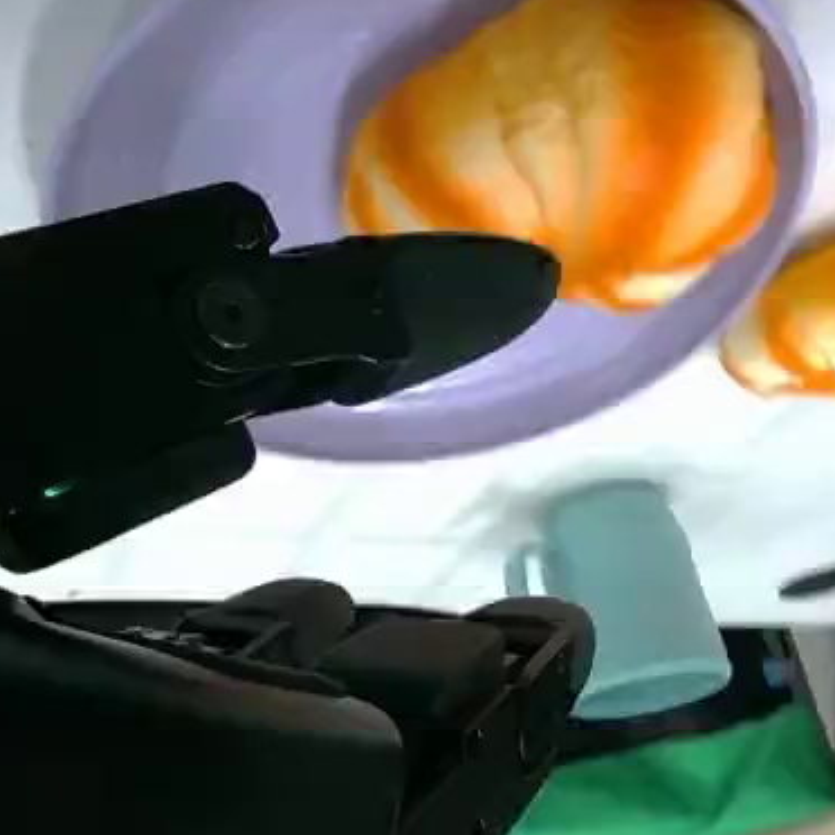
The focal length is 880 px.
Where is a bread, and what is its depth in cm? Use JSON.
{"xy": [569, 129], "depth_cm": 18.0}
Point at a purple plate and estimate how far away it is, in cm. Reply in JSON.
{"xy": [156, 111], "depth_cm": 20.0}
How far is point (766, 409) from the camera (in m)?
0.377
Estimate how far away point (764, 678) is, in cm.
100.5
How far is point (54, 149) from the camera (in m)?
0.195
